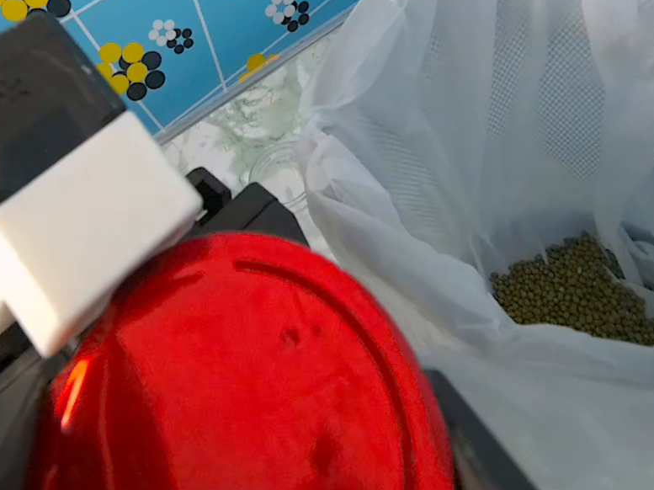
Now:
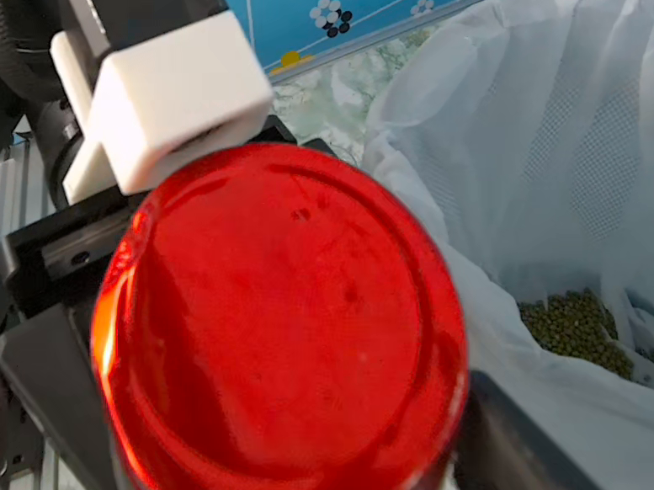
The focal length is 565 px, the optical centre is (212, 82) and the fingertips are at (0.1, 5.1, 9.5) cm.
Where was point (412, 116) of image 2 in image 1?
[344, 94]
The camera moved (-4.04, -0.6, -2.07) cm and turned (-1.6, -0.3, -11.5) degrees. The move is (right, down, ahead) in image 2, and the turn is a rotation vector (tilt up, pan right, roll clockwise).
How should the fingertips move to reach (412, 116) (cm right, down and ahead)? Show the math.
In image 1: (344, 94)
Lens distortion: small
Corrected for the turn = (344, 94) rotated by (1.6, 0.3, 11.5) degrees = (344, 105)
Disparity in x = 344 - 412 = -68 px
Pixels from centre = 344 - 212 = 132 px
Depth = (focal length × move right - pixels from centre × move ahead) / disparity = (565 × (-4.04) - 132 × (-2.07)) / (-68) = (-2282.6 - (-273.24)) / (-68) = -2009.36 / (-68) = 29.5 cm
Right of the camera = (x - centre x) × depth / focal length = (412 - 212) × 29.5 / 565 = 10.4 cm
Down from the camera = (y - centre y) × depth / focal length = (116 - 82) × 29.5 / 565 = 1.8 cm
Offset = (right, down, depth) - fingertips = (10.4, 1.8, 29.5) - (0.1, 5.1, 9.5) = (10.3, -3.3, 20.0) cm
Between the fingers? no
